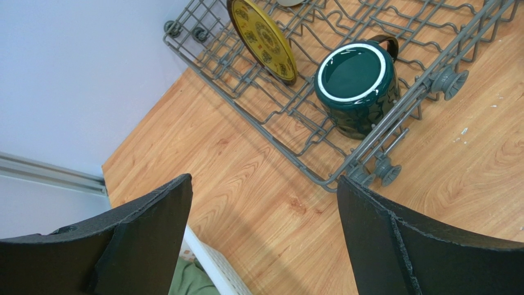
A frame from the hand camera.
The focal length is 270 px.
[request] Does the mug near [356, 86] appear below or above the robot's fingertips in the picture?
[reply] above
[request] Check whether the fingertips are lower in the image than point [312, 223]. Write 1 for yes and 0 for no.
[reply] 0
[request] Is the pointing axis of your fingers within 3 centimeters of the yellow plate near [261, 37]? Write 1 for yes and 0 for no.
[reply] 0
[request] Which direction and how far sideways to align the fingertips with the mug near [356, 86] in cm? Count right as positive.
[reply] +9.1
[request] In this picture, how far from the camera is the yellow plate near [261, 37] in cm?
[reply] 38.8
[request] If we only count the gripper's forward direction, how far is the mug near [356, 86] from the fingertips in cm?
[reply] 14.1
